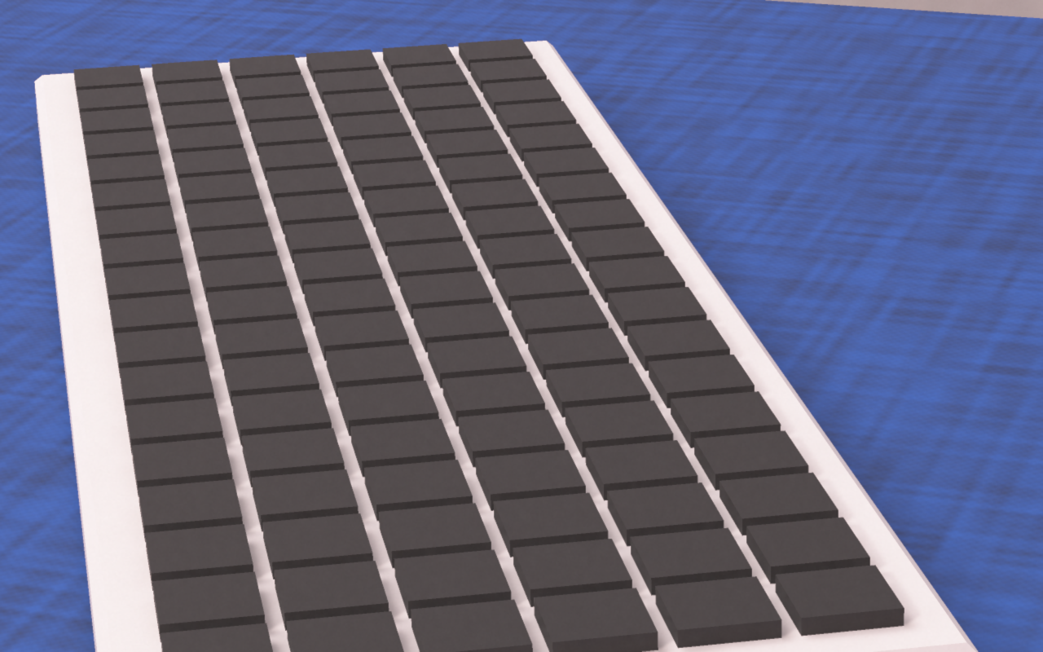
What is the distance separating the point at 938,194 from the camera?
72.6cm

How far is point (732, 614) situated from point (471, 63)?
0.32m

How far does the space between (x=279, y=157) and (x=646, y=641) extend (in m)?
0.26

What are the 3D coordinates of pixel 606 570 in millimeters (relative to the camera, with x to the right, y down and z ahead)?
(13, 38, 498)

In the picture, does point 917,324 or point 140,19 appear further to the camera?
point 140,19

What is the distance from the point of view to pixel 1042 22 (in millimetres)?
864

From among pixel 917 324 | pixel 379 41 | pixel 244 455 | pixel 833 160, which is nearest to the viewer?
pixel 244 455

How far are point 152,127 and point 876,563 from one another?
0.28 metres

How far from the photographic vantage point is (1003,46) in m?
0.84

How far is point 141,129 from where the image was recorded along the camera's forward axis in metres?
0.73

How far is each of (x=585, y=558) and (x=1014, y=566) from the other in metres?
0.08

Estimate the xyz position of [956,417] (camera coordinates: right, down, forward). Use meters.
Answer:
(0.081, 0.017, 0.599)

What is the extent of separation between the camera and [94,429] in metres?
0.57

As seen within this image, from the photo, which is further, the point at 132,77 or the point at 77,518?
the point at 132,77

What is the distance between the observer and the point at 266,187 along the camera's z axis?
69.7 cm

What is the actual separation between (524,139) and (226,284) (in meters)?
0.11

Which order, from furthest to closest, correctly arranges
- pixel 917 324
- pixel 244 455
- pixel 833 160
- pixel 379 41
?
pixel 379 41
pixel 833 160
pixel 917 324
pixel 244 455

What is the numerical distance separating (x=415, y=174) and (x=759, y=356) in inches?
5.00

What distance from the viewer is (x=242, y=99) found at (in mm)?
753

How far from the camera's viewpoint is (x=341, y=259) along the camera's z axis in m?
0.64

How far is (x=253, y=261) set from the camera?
0.64 m

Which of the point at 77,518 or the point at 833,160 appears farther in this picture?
the point at 833,160

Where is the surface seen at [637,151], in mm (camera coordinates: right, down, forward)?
(28, -42, 763)
